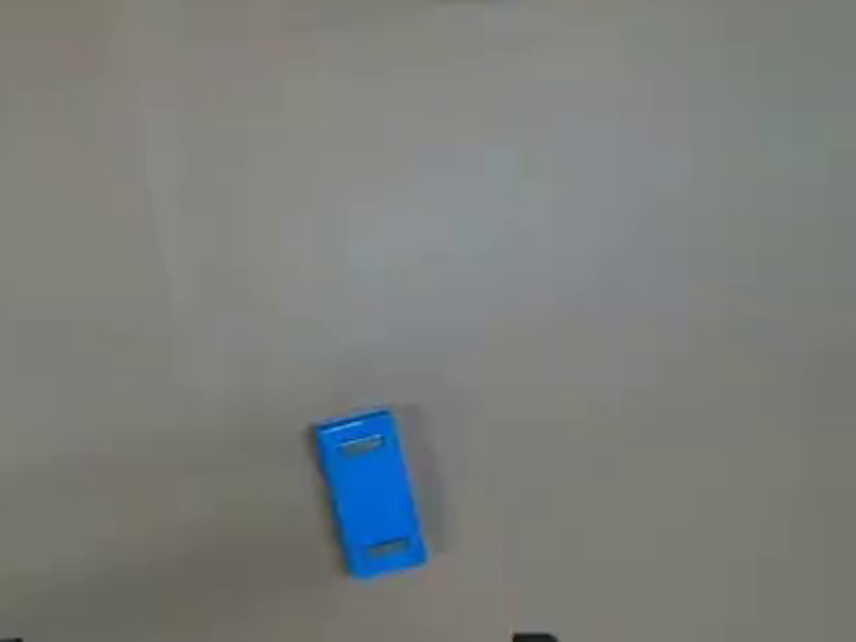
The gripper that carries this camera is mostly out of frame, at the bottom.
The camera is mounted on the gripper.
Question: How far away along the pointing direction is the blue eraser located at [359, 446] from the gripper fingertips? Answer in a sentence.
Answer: Projected onto the approach axis, the distance from the fingertips to the blue eraser located at [359, 446] comes to 394 millimeters.

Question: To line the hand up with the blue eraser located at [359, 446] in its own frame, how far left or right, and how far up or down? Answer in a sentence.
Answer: In gripper coordinates, pointing the fingers straight at the blue eraser located at [359, 446] calls for a shift of 31 millimeters right and 54 millimeters down.

